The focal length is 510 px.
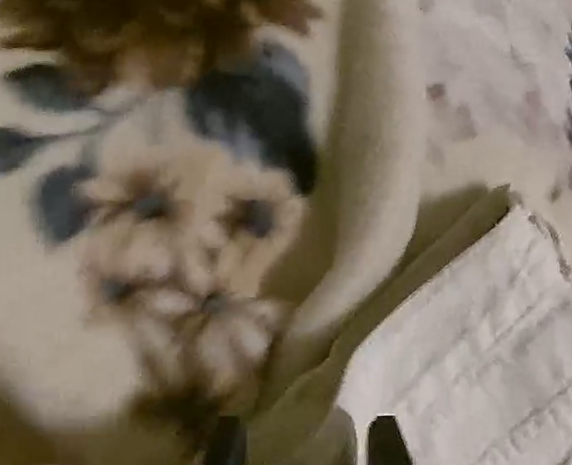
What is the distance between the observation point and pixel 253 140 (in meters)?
0.163

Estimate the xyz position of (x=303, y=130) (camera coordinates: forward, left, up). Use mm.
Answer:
(170, -6, 35)

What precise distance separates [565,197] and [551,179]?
1.2 cm

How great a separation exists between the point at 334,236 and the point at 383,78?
0.061m

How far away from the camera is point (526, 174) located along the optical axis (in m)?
0.200

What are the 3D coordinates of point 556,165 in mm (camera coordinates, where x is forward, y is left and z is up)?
(214, -127, 35)

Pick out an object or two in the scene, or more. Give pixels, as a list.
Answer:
- pants [498,399]

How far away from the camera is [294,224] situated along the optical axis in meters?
0.160

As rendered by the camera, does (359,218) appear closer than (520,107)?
Yes

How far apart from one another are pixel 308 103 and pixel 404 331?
8.4 cm

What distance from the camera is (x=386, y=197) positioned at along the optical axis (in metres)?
0.158

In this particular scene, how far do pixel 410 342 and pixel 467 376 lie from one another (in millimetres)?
29

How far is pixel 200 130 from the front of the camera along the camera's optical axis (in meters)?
0.159

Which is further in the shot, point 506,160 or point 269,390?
point 506,160

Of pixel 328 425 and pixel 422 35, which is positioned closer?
pixel 328 425

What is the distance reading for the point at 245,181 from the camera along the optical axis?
0.159m

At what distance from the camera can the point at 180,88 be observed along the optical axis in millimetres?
161

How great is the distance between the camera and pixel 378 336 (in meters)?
0.139
